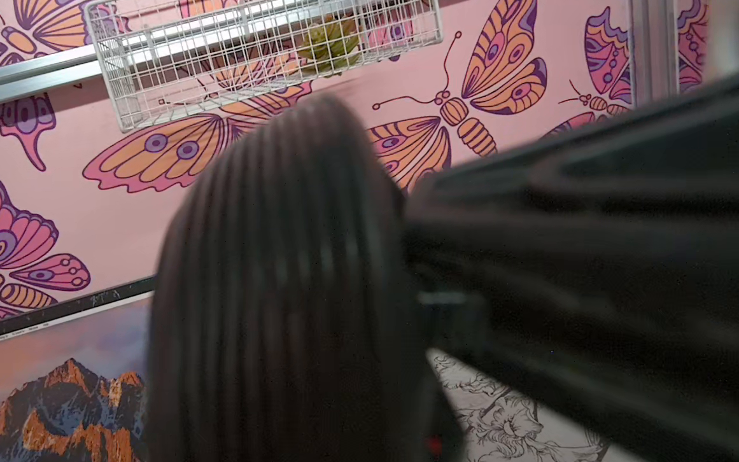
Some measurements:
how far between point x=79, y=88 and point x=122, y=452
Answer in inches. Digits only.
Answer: 13.3
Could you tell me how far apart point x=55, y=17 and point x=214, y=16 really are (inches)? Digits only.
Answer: 6.6
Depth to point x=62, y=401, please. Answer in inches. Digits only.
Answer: 13.3
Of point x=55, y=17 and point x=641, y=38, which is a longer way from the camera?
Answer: point x=641, y=38
